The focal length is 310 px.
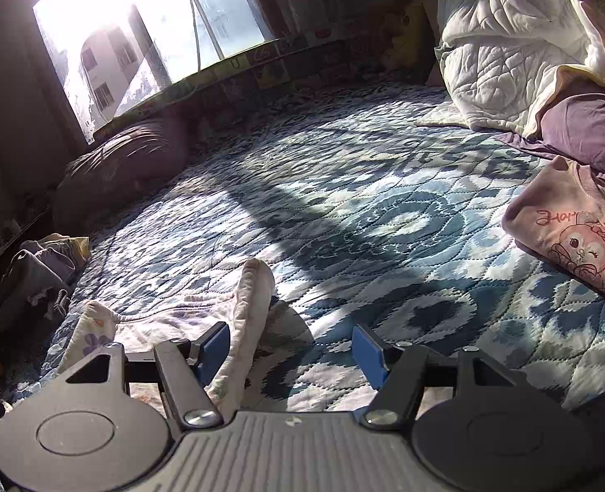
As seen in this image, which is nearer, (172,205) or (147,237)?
(147,237)

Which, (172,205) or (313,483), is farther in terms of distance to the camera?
(172,205)

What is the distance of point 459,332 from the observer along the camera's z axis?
214mm

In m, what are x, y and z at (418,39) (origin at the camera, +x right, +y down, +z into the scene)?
(0.563, -0.987, 1.147)

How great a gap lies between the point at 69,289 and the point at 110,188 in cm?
63.7

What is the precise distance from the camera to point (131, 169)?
1.125 meters

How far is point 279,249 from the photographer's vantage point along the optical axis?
41.3 centimetres

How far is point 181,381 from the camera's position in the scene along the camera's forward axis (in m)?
0.068

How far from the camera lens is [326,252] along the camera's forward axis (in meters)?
0.370

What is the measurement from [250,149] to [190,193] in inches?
12.95

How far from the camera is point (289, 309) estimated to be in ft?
1.013

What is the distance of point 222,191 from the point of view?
29.62 inches

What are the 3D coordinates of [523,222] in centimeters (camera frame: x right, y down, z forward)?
(21.6, -2.5, 24.2)

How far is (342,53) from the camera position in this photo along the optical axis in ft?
4.730

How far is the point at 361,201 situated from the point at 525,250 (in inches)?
9.88

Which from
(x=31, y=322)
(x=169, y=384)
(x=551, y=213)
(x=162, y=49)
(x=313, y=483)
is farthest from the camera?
(x=162, y=49)

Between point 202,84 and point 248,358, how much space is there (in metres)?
1.624

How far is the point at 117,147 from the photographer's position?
1141 millimetres

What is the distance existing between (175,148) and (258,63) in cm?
65.6

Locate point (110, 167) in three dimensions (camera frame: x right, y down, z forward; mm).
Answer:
(-810, -343, 1095)

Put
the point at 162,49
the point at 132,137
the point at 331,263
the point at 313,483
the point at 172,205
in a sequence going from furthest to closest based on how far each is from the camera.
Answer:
the point at 162,49 > the point at 132,137 > the point at 172,205 > the point at 331,263 > the point at 313,483

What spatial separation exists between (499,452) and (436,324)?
0.207 m

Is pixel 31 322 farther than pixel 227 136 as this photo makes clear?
No
